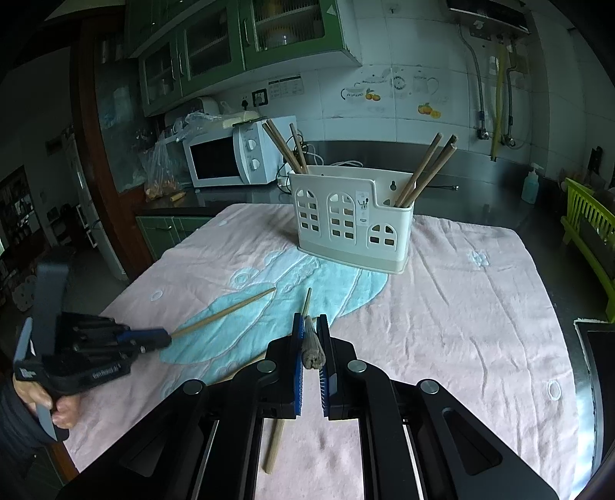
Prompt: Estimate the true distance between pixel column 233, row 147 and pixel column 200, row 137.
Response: ~19.6 cm

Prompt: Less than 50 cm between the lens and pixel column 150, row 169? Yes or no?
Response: No

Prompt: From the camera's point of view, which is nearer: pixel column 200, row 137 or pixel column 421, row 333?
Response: Pixel column 421, row 333, by the look of it.

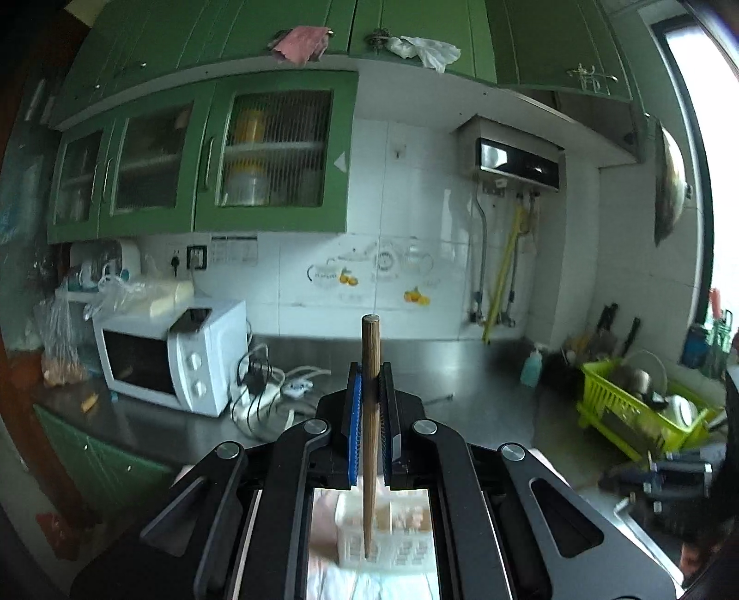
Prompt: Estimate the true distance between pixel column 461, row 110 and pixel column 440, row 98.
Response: ~9.4 cm

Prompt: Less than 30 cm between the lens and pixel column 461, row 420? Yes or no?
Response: No

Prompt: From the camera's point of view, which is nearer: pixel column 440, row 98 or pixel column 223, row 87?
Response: Pixel column 223, row 87, by the look of it.

